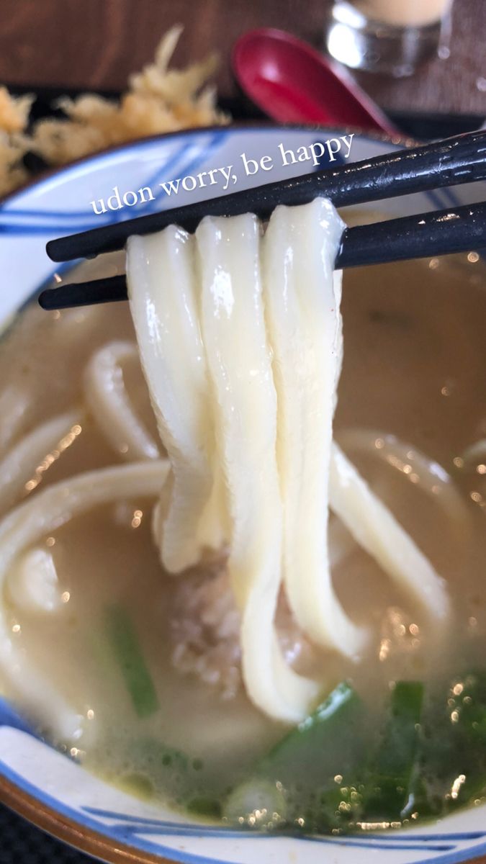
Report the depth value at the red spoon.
The red spoon sits about 46.6 centimeters away.
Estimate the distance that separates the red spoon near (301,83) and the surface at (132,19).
It comes to 9.7 centimeters.
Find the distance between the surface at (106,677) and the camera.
The depth is 33.6 centimeters.
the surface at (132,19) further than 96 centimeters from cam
No
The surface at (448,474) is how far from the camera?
37.4 centimeters or so.
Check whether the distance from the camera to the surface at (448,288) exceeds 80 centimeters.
No
